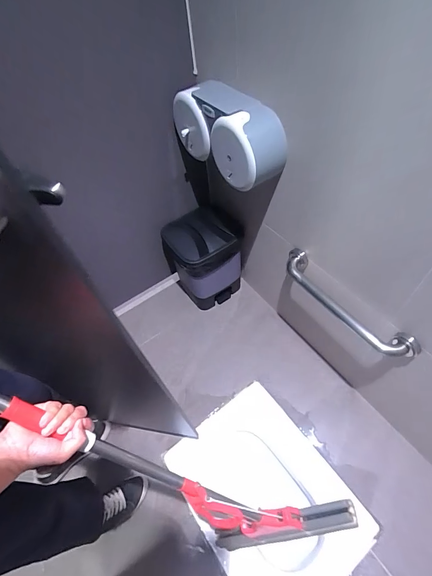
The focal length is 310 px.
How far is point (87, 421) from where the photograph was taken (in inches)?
19.09

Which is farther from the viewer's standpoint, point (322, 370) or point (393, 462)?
point (322, 370)

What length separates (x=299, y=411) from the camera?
41.92 inches

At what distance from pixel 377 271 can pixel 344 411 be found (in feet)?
1.649

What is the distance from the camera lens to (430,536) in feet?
2.696

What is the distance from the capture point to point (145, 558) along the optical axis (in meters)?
0.882

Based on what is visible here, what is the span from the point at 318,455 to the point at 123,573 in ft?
2.156

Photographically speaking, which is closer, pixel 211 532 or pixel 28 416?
pixel 28 416

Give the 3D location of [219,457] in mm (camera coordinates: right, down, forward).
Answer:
(13, 583, 1055)

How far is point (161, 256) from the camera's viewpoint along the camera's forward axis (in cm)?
139.5

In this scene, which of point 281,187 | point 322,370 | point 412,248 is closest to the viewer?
point 412,248

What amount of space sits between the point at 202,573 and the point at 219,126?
121.3cm

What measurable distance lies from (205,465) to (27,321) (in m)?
0.734

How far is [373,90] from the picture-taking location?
24.05 inches

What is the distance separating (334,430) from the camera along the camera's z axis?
1015 mm

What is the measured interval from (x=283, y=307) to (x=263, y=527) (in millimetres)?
694

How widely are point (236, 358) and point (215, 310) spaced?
23.3cm

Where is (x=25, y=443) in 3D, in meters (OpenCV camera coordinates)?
(-0.261, 0.212, 0.420)

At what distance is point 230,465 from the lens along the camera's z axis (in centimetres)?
103.8

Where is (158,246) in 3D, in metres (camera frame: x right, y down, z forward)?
(-0.258, -0.186, 1.377)

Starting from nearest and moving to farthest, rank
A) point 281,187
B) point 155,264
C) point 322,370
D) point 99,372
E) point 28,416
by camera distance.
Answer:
point 28,416
point 281,187
point 99,372
point 322,370
point 155,264

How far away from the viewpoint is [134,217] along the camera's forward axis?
131.0cm

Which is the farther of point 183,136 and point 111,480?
point 111,480
